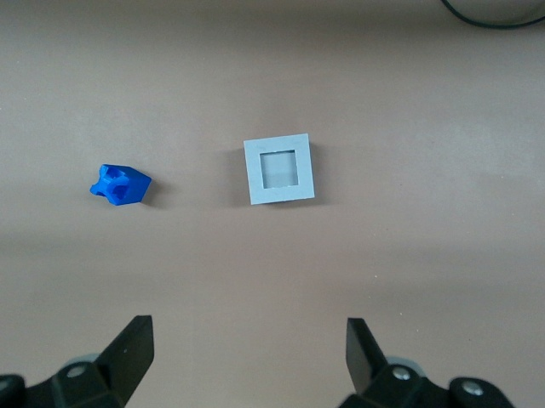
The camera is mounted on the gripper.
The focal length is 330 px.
To bring the tool in line with the blue block at (122, 183), nudge it left.
In the camera picture, the jaws need to travel toward the blue block at (122, 183) by going up.
